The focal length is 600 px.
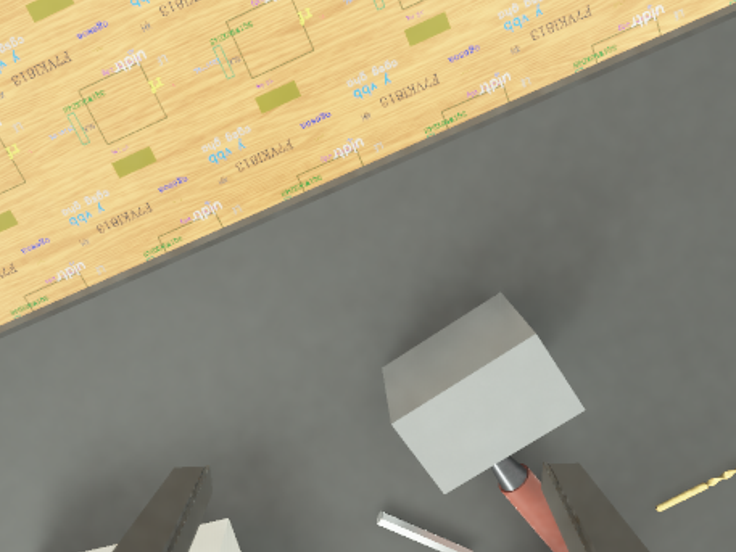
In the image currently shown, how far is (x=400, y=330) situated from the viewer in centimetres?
25.8

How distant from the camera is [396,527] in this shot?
0.913 ft

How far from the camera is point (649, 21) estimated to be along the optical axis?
101.6 cm

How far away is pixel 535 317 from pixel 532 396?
51 millimetres

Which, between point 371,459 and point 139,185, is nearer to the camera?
point 371,459

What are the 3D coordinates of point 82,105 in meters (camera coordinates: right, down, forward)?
(-0.483, -0.289, 1.010)

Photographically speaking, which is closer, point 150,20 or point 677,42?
point 677,42

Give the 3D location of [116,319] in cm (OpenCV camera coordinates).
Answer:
(-10.5, 1.8, 25.0)

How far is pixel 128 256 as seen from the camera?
1.09 m

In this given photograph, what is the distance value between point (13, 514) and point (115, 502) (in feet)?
0.15

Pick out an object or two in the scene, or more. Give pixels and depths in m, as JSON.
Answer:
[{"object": "marker", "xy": [532, 506], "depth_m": 0.266}, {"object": "block", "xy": [475, 393], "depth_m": 0.215}]

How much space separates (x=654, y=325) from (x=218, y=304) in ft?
0.62

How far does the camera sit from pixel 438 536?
0.932 feet

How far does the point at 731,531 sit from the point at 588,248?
0.545 ft

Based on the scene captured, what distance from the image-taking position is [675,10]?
1.01 m

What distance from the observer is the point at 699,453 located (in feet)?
0.92

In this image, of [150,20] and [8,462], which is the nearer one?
[8,462]

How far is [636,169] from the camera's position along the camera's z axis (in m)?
0.24
